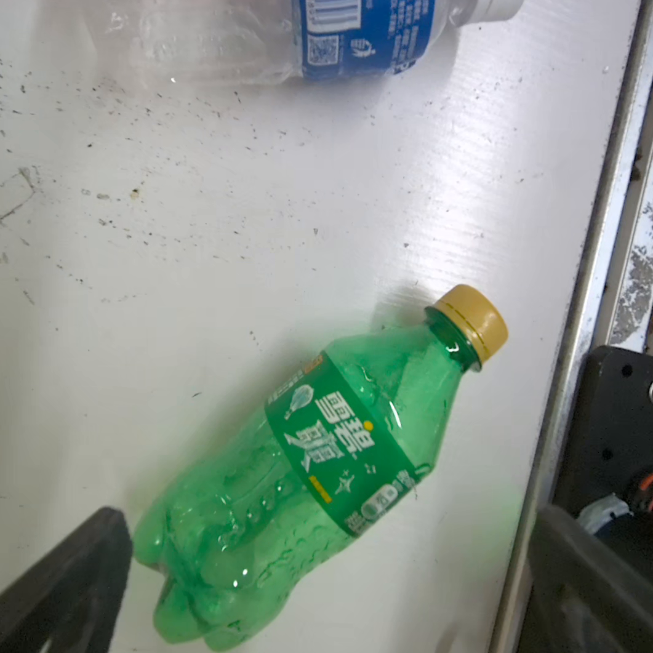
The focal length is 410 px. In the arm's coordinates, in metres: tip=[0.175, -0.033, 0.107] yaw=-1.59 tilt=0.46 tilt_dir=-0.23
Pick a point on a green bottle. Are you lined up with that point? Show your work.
Green bottle: at (336, 449)
Spot straight below the gripper: (320, 462)
Offset right in the picture ≈ 0.005 m
Offset up in the picture ≈ 0.004 m
Picture right, in the arm's axes = (cos(yaw), sin(yaw)) = (cos(-1.59), sin(-1.59)) = (-0.019, -1.000)
Picture up, in the arm's axes = (-sin(yaw), cos(yaw)) = (1.000, -0.019)
Move = offset right * picture right + offset up * picture up = 0.005 * (-0.019, -1.000) + 0.004 * (1.000, -0.019) = (0.004, -0.005) m
Target = tip + move = (0.175, -0.033) + (0.004, -0.005) = (0.179, -0.038) m
Distance to move = sqrt(0.004^2 + (-0.005)^2) = 0.006 m
Lined up (within 0.02 m)? 0.006 < 0.02, so yes
